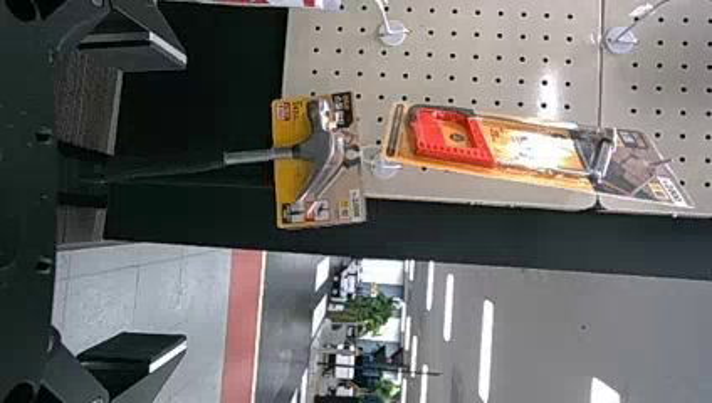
Question: Depth reading at the spot at pixel (502, 46)?
1: 0.6 metres 2: 0.5 metres
Answer: 2

Question: Please compute the straight-line distance between the spot at pixel (502, 46) and the spot at pixel (276, 363).
1: 2.1 metres 2: 3.6 metres
Answer: 2

Question: I need to know which of the spot at pixel (276, 363) and the spot at pixel (76, 294) is farther from the camera.
1: the spot at pixel (276, 363) 2: the spot at pixel (76, 294)
Answer: 1

Question: Which is nearer to us in this shot, the spot at pixel (632, 356) or the spot at pixel (682, 76)?
1: the spot at pixel (682, 76) 2: the spot at pixel (632, 356)
Answer: 1

Question: Estimate how far from the lens the spot at pixel (308, 340) is.
1: 0.7 metres 2: 1.2 metres 3: 4.5 metres 4: 2.4 metres
Answer: 3

Question: Compute the depth of the spot at pixel (447, 316) in camera coordinates.
1: 4.3 metres 2: 2.7 metres
Answer: 1

Question: How far does the spot at pixel (447, 316) sit from the spot at pixel (76, 294)?
1: 1.1 metres 2: 2.0 metres 3: 3.8 metres 4: 7.1 metres
Answer: 3

